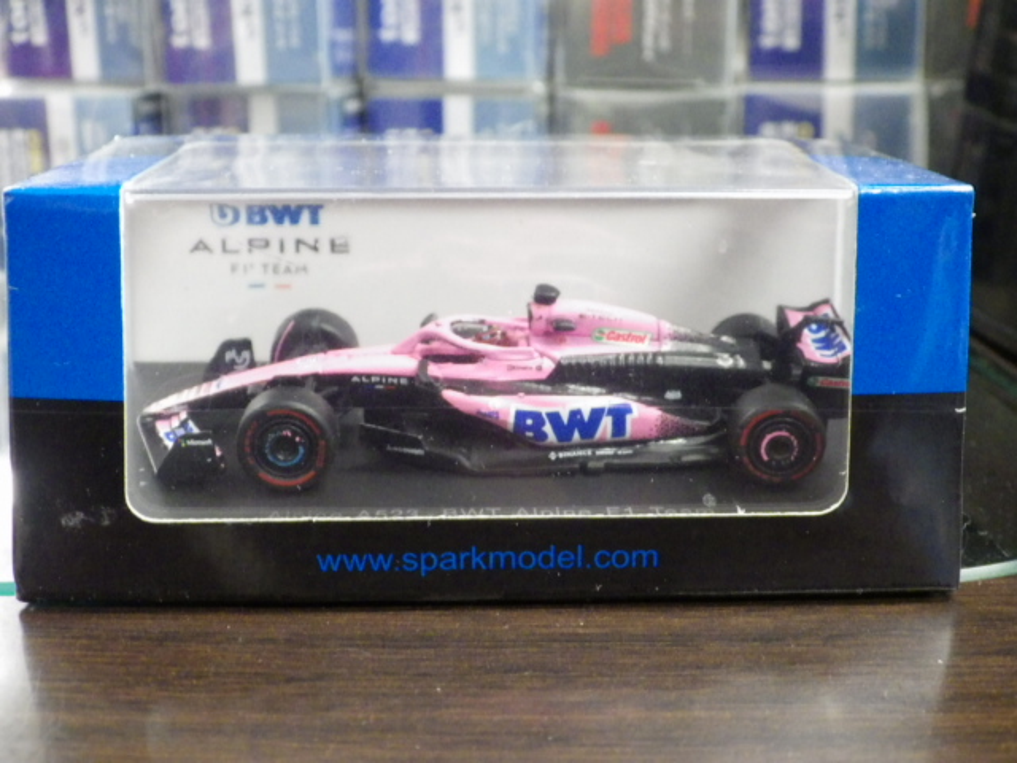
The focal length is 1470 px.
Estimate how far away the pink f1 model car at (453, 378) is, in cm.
18.1
